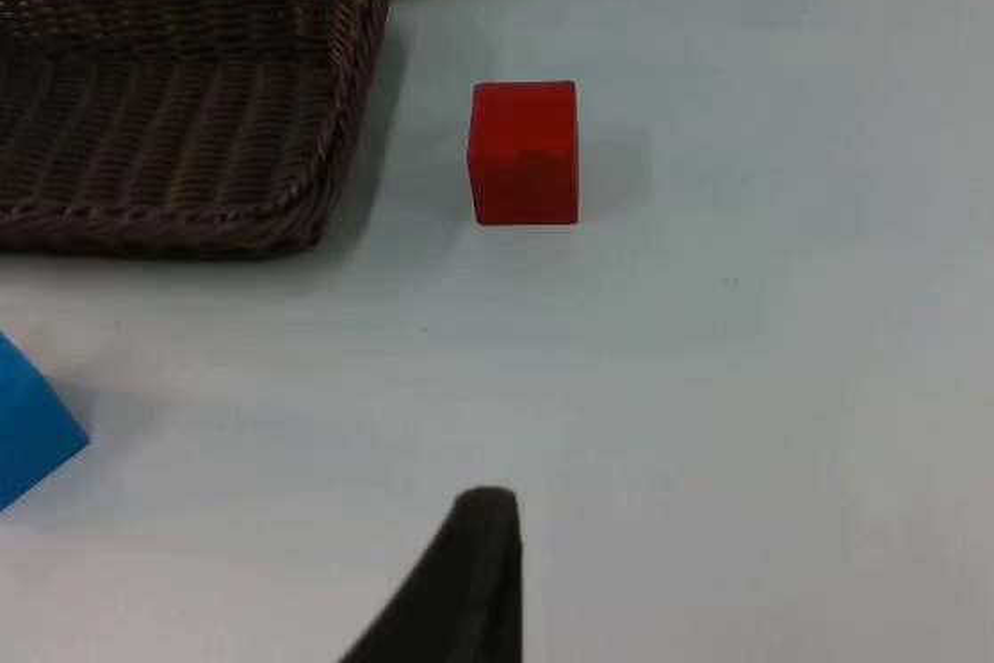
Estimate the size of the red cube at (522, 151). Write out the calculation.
Real size ≈ 6.6 cm
Endpoints: (521, 82), (524, 223)
Size in the image = sqrt((524 - 521)^2 + (223 - 82)^2) = 141 px
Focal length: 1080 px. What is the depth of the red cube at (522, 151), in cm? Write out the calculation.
Depth = focal length * real size / size in the image = 1080 * 6.6 / 141 = 50.6 cm
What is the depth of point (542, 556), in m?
0.411
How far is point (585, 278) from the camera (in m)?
0.497
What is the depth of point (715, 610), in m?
0.396
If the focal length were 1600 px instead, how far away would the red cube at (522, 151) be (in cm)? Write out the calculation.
Depth = focal length * real size / size in the image = 1600 * 6.6 / 141 = 74.9 cm
